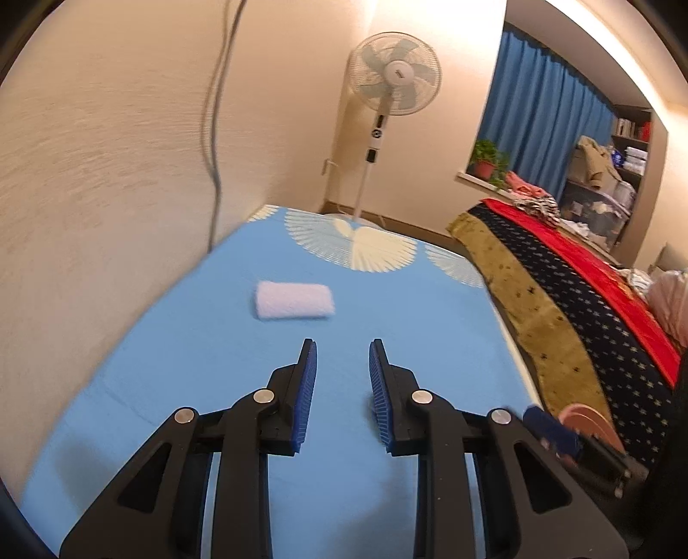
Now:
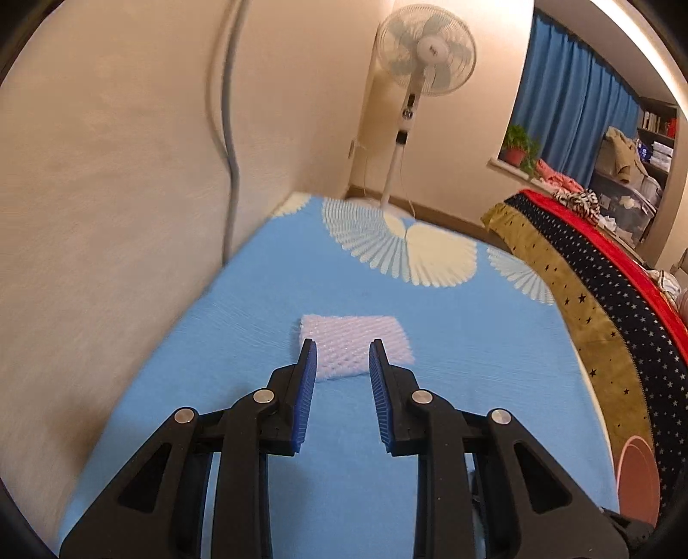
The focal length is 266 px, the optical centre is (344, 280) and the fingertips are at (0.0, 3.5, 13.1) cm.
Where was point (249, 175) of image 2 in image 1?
[230, 188]
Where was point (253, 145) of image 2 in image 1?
[233, 166]
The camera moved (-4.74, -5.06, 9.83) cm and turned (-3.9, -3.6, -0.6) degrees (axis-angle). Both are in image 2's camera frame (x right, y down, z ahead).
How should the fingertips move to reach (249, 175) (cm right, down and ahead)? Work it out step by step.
In image 1: (230, 188)
Lens distortion: too large to triangulate
Depth by eye ≈ 26.1 cm
Right of the camera ≈ -10.4 cm
Down from the camera ≈ -11.5 cm
Offset = (right, down, depth) − fingertips = (-10.4, -11.5, 26.1) − (0.0, 3.5, 13.1) = (-10.4, -15.0, 13.0) cm
Between the fingers? no
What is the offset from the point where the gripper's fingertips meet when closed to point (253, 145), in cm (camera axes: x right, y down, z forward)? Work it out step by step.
In image 1: (233, 166)
Lens distortion: too large to triangulate
Depth by eye ≈ 24.2 cm
Right of the camera ≈ -9.6 cm
Down from the camera ≈ -14.3 cm
Offset = (right, down, depth) − fingertips = (-9.6, -14.3, 24.2) − (0.0, 3.5, 13.1) = (-9.6, -17.8, 11.1) cm
Between the fingers? no
